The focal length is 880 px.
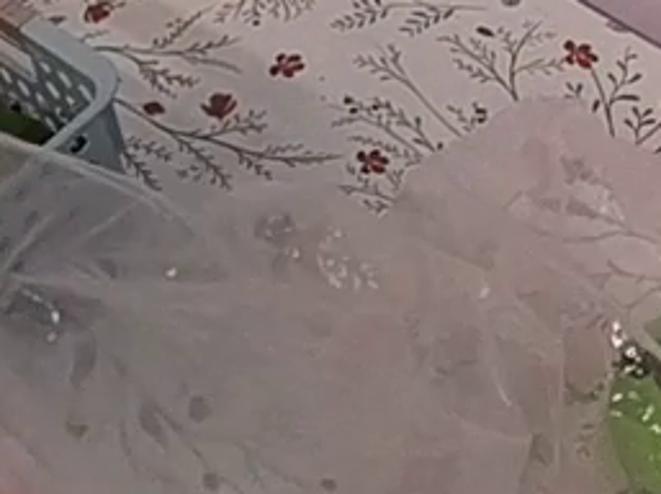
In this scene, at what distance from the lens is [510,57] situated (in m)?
0.42

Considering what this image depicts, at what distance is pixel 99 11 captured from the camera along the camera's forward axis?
18.14 inches

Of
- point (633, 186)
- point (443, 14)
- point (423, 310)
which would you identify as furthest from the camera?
point (443, 14)

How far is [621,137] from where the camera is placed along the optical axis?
0.39 meters

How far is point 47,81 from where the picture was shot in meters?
0.35

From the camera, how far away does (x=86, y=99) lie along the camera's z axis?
331mm

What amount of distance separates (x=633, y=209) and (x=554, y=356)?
3.31 inches

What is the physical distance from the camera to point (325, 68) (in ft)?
1.40

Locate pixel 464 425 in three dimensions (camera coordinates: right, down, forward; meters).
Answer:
(0.049, 0.064, 0.310)

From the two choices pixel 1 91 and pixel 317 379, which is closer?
pixel 317 379

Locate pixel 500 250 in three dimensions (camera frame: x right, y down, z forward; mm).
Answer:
(69, 1, 354)

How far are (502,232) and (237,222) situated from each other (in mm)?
109

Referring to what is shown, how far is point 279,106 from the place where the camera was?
414 millimetres

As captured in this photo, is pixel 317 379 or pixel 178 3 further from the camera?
pixel 178 3

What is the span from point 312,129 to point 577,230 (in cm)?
12.9

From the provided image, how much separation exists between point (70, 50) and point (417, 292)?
0.541ft

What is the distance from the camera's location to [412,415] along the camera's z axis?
31.0 centimetres

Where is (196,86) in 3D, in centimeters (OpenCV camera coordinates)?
(-6.5, -7.9, 42.4)

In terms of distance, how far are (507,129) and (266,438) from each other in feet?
0.61

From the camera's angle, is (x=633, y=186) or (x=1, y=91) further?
(x=1, y=91)

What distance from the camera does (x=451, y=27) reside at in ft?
1.44

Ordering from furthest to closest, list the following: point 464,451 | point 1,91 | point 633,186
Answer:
point 1,91 → point 633,186 → point 464,451

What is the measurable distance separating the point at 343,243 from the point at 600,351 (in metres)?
0.11
